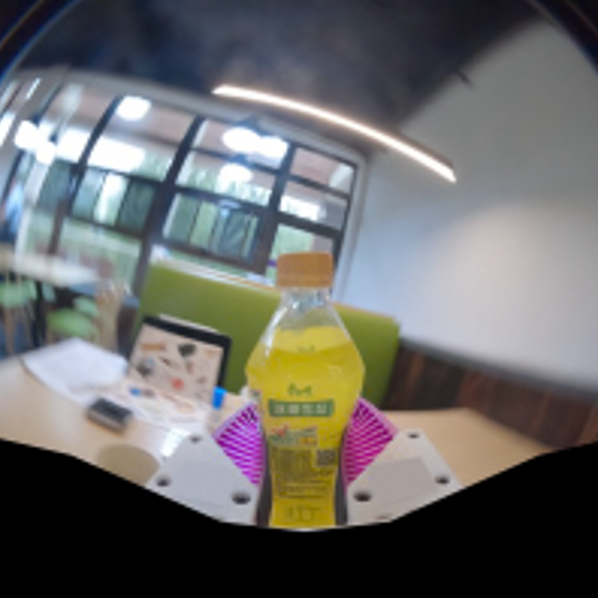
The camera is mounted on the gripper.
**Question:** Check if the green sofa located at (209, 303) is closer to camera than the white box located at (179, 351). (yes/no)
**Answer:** No.

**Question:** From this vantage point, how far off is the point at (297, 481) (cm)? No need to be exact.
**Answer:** 10 cm.

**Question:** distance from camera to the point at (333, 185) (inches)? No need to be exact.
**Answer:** 101 in.

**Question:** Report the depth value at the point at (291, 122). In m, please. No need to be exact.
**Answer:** 2.17 m.

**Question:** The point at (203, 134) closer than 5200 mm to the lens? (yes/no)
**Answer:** Yes.

